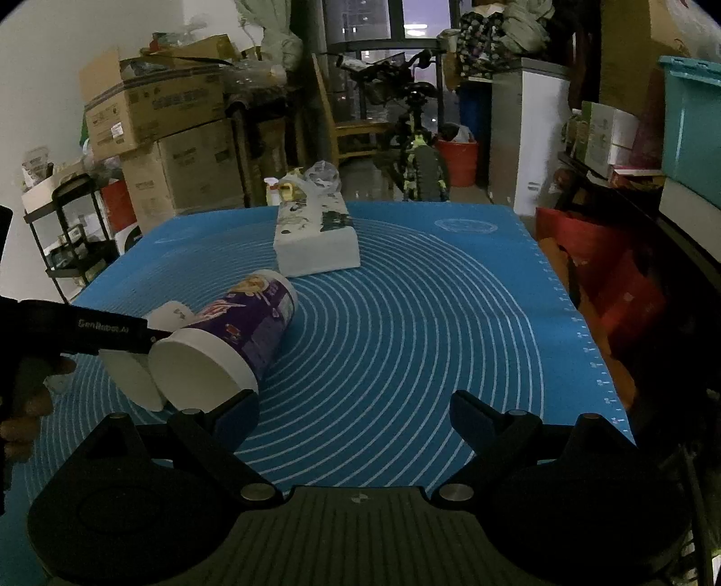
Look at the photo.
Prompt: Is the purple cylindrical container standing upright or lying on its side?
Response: Lying on its side

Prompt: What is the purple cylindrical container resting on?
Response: The blue tabletop

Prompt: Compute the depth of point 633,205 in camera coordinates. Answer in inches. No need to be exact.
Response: 23 inches

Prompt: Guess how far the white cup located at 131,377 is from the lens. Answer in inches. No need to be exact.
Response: 8 inches

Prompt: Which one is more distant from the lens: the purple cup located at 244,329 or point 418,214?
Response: Point 418,214

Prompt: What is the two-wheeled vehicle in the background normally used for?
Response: Riding

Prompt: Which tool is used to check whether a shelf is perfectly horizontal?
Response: A spirit level

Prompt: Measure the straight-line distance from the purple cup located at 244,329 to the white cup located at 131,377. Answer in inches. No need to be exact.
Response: 4 inches

